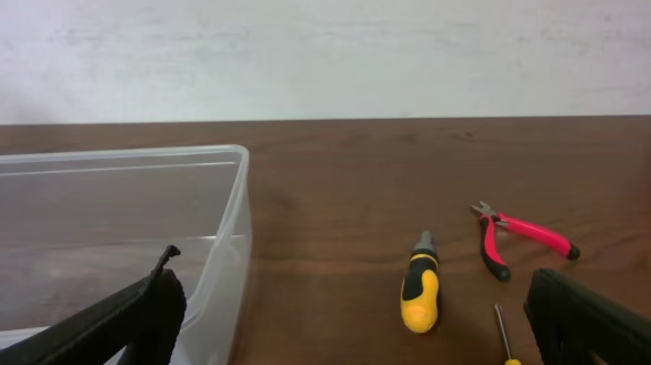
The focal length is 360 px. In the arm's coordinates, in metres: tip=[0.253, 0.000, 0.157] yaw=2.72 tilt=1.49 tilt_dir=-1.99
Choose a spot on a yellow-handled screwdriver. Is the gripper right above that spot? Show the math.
Yellow-handled screwdriver: pixel (420, 283)
Where the gripper would land: below the picture
Gap right in the picture ≈ 0.045 m
Gap up in the picture ≈ 0.131 m
Picture right, in the arm's axes = (cos(yaw), sin(yaw)) = (cos(2.72), sin(2.72)) = (-0.912, 0.409)
Picture up, in the arm's axes = (-sin(yaw), cos(yaw)) = (-0.409, -0.912)
Move = gap right × picture right + gap up × picture up = 0.045 × (-0.912, 0.409) + 0.131 × (-0.409, -0.912) = (-0.095, -0.101) m
Goal = tip + move = (0.253, 0.000) + (-0.095, -0.101) = (0.158, -0.101) m
Length of the move = √((-0.095)² + (-0.101)²) = 0.139 m
Lined up (within 0.02 m)? 0.139 ≥ 0.02, so no
